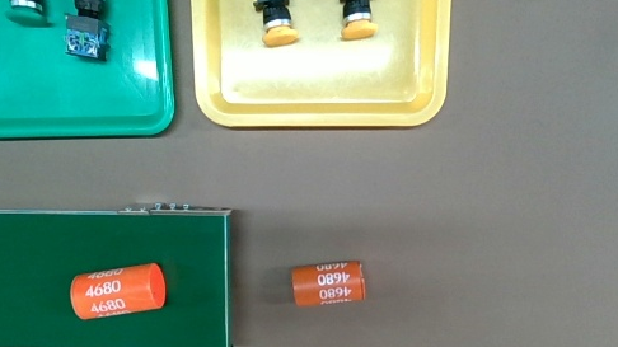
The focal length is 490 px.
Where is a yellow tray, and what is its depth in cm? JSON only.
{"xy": [384, 79], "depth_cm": 54.0}
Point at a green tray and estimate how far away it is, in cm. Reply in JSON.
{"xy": [9, 81], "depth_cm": 54.1}
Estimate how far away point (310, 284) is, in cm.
54.9
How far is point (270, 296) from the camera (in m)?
0.590
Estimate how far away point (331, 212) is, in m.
0.569
